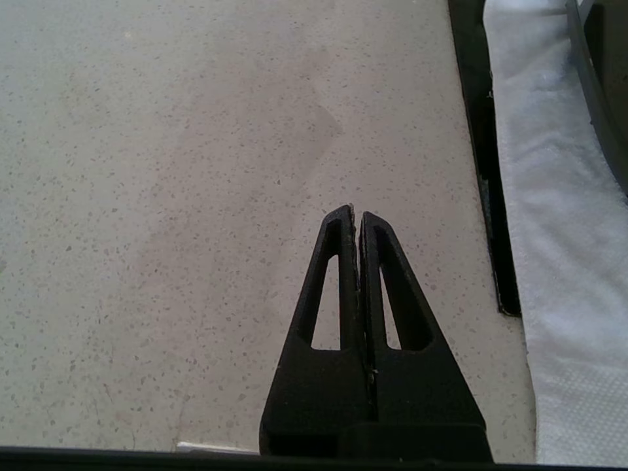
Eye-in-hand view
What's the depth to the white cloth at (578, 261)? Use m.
0.322
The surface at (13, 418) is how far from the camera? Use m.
0.247
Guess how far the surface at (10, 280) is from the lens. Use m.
0.289
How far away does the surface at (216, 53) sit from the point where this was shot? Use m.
0.418
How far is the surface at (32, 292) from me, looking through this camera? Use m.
0.285
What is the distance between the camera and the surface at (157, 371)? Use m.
0.264
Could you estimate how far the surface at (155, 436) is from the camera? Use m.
0.246
